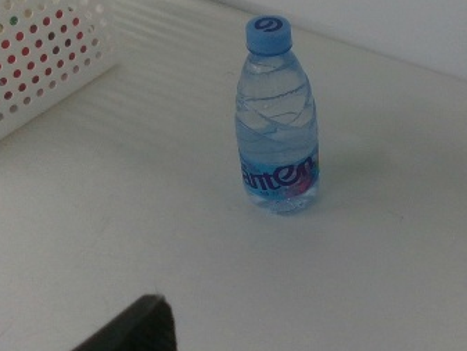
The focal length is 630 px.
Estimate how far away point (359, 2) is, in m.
0.707
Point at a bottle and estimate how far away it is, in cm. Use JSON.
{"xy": [277, 142], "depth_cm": 47.0}
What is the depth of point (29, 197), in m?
0.545
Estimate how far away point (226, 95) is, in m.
0.646
